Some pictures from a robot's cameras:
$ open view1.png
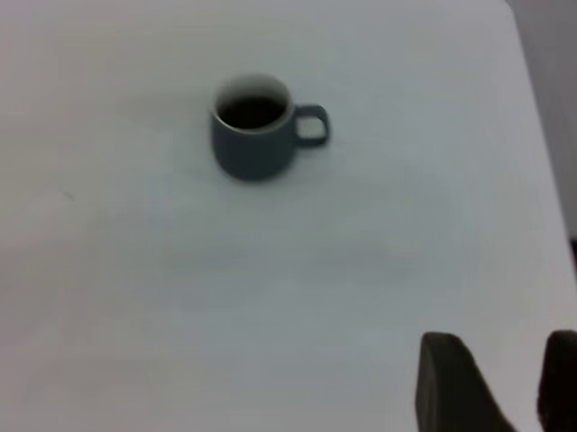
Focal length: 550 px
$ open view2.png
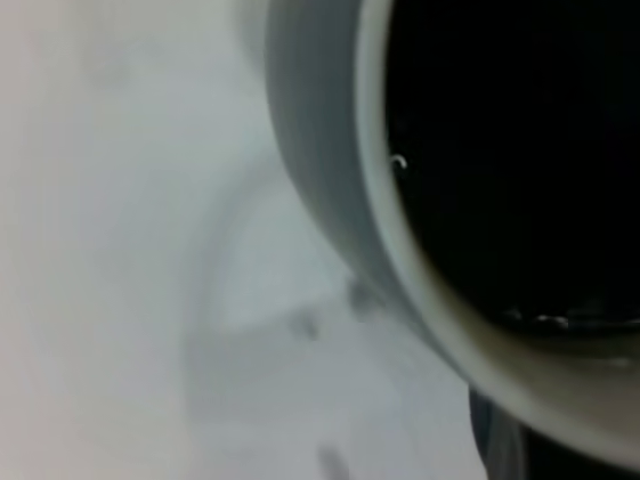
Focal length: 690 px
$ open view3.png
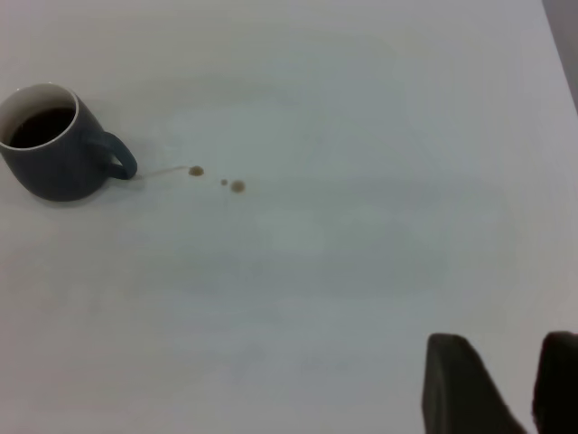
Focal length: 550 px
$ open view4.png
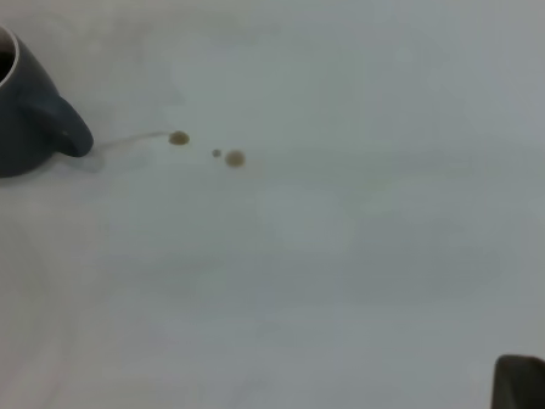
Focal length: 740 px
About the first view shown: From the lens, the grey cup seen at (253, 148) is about 54.2 cm away.
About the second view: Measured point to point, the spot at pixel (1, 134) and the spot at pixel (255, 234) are 6.4 cm apart.
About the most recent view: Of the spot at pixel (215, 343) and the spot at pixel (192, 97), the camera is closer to the spot at pixel (215, 343).
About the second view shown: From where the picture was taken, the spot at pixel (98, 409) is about 18.3 cm away.
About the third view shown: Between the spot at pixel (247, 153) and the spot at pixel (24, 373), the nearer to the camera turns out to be the spot at pixel (24, 373).
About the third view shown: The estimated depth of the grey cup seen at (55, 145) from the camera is 49.2 cm.
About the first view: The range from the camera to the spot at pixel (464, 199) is 59.2 cm.
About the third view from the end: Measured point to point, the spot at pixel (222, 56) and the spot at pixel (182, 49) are 1.0 cm apart.
